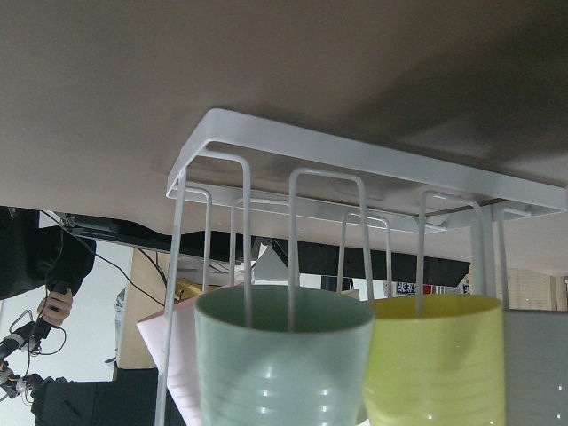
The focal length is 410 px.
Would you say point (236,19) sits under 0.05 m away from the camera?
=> no
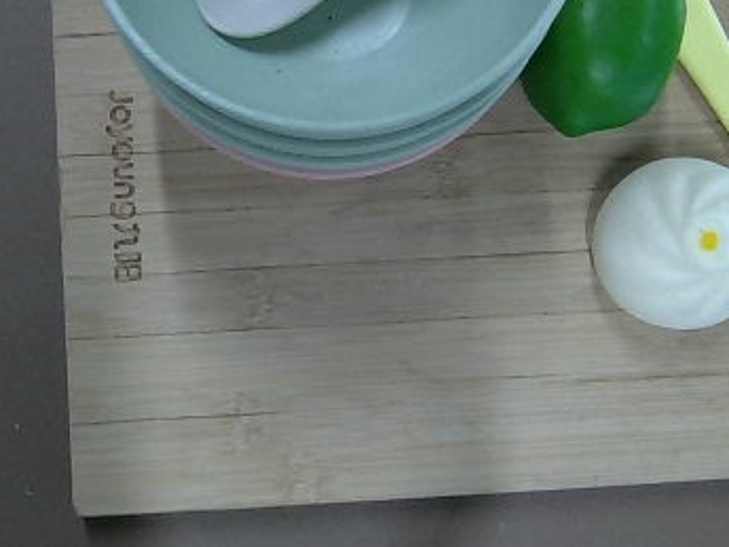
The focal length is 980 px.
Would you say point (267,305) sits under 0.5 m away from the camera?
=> yes
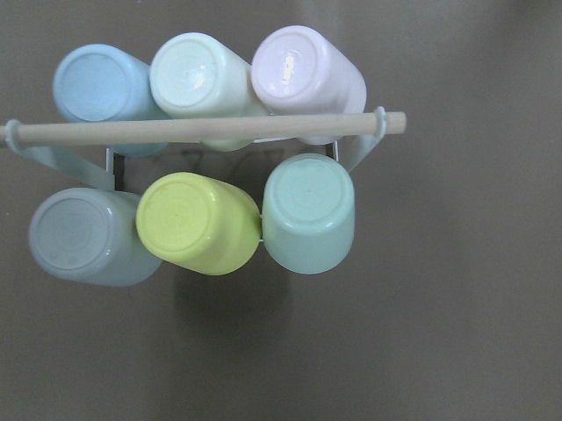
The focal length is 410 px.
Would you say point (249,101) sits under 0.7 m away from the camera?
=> yes
